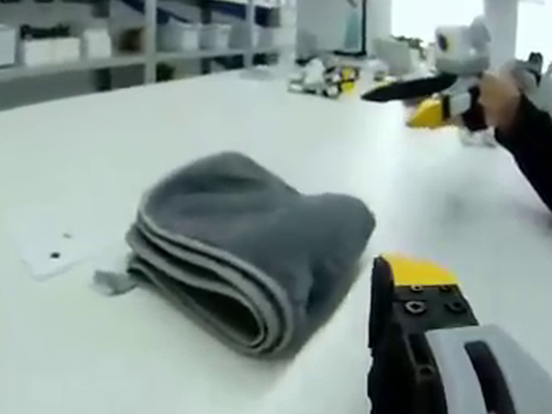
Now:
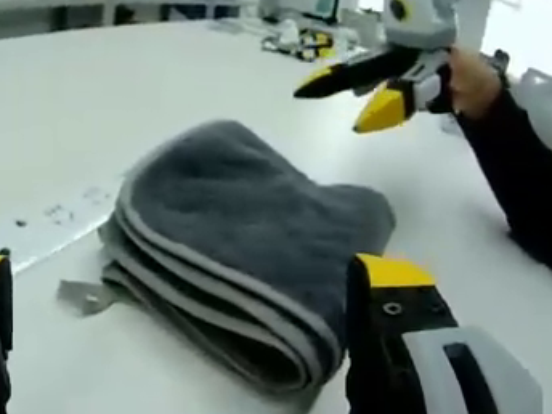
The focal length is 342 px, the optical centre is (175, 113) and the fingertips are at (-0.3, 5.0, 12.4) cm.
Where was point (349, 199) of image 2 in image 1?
[325, 203]
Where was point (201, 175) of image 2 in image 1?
[205, 190]
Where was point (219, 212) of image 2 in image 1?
[217, 215]
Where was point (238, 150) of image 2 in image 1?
[236, 171]
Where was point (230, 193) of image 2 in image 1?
[227, 201]
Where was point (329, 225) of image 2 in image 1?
[304, 221]
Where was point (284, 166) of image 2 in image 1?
[275, 182]
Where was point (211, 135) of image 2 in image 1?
[215, 162]
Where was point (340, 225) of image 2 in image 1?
[313, 221]
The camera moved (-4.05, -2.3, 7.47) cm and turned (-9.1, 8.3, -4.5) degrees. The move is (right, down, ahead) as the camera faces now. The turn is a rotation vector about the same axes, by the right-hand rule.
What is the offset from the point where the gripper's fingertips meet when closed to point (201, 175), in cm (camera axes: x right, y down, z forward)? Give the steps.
Same point in image 1: (205, 190)
Lens distortion: small
Corrected for the turn = (205, 190) rotated by (9.1, -8.3, 4.5) degrees = (151, 134)
Disparity in x = 151 − 201 = -50 px
Pixels from centre = 151 − 175 = -24 px
Depth = (focal length × move right − pixels from centre × move ahead) ÷ disparity = (342 × (-4.05) − (-24) × 7.47) ÷ (-50) = (-1385.1 − (-179.28)) ÷ (-50) = -1205.82 ÷ (-50) = 24.1 cm
Right of the camera = (x − centre x) × depth ÷ focal length = (201 − 175) × 24.1 ÷ 342 = 1.8 cm
Down from the camera = (y − centre y) × depth ÷ focal length = (175 − 113) × 24.1 ÷ 342 = 4.4 cm
Offset = (right, down, depth) − fingertips = (1.8, 4.4, 24.1) − (-0.3, 5.0, 12.4) = (2.1, -0.6, 11.7) cm
Would the fingertips close on that exact spot? no
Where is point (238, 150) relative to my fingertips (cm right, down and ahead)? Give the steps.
Same point in image 1: (236, 171)
Lens distortion: small
Corrected for the turn = (236, 171) rotated by (9.1, -8.3, 4.5) degrees = (183, 118)
Disparity in x = 183 − 238 = -55 px
Pixels from centre = 183 − 175 = 8 px
Depth = (focal length × move right − pixels from centre × move ahead) ÷ disparity = (342 × (-4.05) − 8 × 7.47) ÷ (-55) = (-1385.1 − 59.76) ÷ (-55) = -1444.86 ÷ (-55) = 26.3 cm
Right of the camera = (x − centre x) × depth ÷ focal length = (238 − 175) × 26.3 ÷ 342 = 4.8 cm
Down from the camera = (y − centre y) × depth ÷ focal length = (150 − 113) × 26.3 ÷ 342 = 2.8 cm
Offset = (right, down, depth) − fingertips = (4.8, 2.8, 26.3) − (-0.3, 5.0, 12.4) = (5.1, -2.2, 13.9) cm
Would the fingertips close on that exact spot? no
